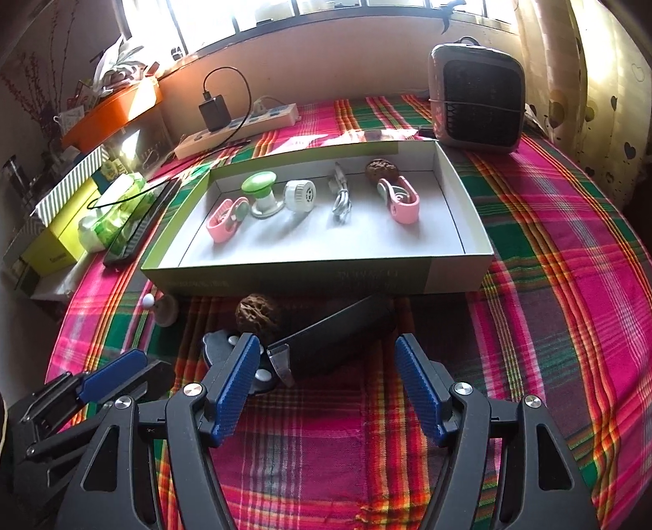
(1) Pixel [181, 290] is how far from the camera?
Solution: Pixel [181, 290] sits about 174 millimetres away.
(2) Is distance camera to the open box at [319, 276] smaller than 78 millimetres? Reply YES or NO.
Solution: NO
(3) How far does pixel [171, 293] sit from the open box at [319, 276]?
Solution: 129 millimetres or so.
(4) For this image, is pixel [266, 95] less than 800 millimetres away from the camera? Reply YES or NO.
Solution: YES
